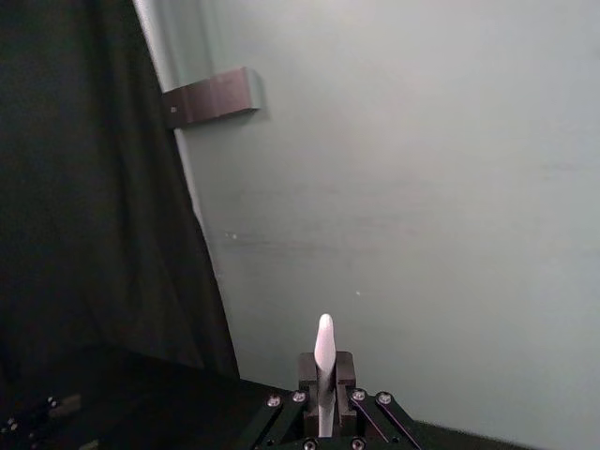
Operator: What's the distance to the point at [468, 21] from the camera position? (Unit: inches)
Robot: about 23.4 inches
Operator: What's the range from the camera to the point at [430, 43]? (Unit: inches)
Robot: about 24.8 inches
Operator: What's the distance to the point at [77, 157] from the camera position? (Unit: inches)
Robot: about 32.0 inches
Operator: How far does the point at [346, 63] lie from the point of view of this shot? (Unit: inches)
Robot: about 27.8 inches
